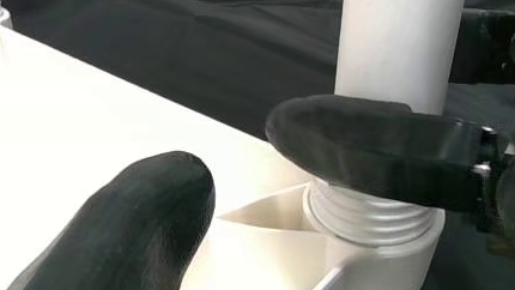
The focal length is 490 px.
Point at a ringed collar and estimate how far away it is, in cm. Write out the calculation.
Pixel: (368, 221)
Opposite edges: (303, 202), (425, 234)
Apparent size = √((425 − 303)² + (234 − 202)²) = 126 px
Real size ≈ 4.9 cm
Depth = focal length × real size / apparent size = 490 × 4.9 / 126 = 19.1 cm
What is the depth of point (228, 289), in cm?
21.2
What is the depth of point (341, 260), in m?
0.185
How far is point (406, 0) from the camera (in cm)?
14.3
